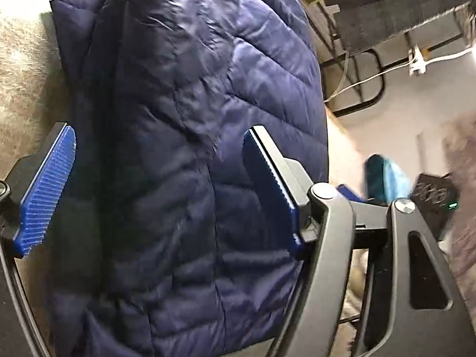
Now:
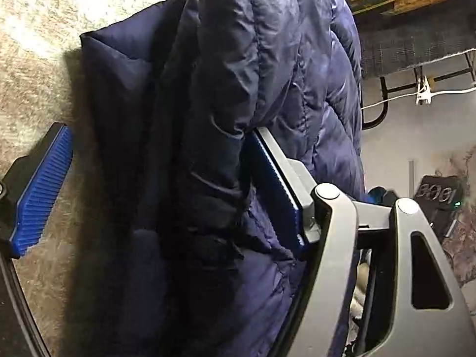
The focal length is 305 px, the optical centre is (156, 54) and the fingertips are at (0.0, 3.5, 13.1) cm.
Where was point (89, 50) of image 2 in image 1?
[58, 14]
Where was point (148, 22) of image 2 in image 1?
out of view
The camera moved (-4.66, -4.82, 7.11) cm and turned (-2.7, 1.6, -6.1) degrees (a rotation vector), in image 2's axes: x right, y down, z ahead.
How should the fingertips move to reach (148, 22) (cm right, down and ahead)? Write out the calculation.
In image 1: out of view, so can't triangulate
Depth by eye ≈ 14.8 cm
Right of the camera = (x - centre x) * depth / focal length = (148 - 156) * 14.8 / 305 = -0.4 cm
Down from the camera = (y - centre y) * depth / focal length = (22 - 54) * 14.8 / 305 = -1.6 cm
From the fingertips = (right, down, depth) - fingertips = (-0.4, -1.6, 14.8) - (0.0, 3.5, 13.1) = (-0.4, -5.1, 1.7) cm
Between the fingers? no
